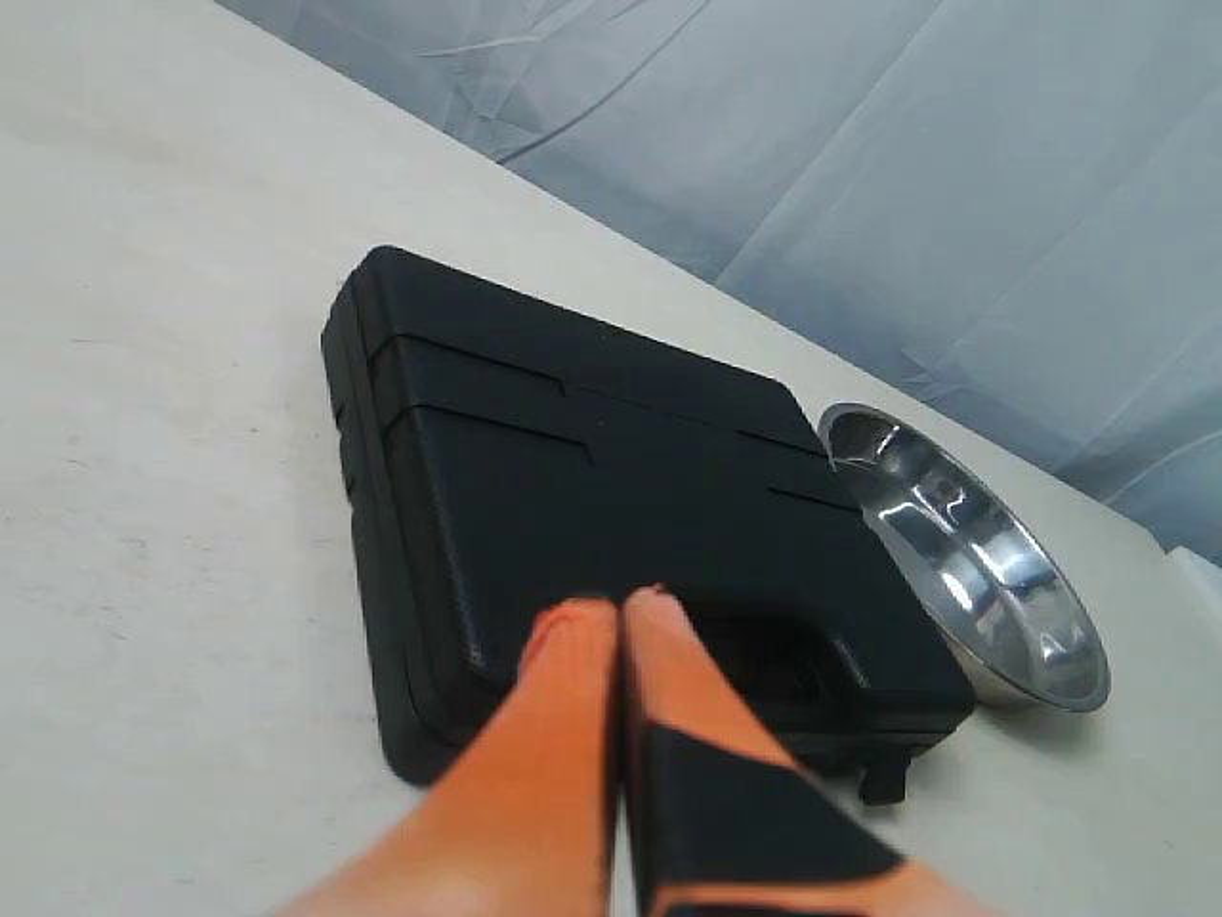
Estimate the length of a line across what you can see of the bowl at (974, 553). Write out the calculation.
Real size: about 23.2 cm
Opposite edges: (873, 408), (1071, 712)
Apparent size = sqrt((1071 - 873)^2 + (712 - 408)^2) = 363 px
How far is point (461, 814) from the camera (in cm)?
7.1
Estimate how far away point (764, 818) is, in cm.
6.9
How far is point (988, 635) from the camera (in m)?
0.622
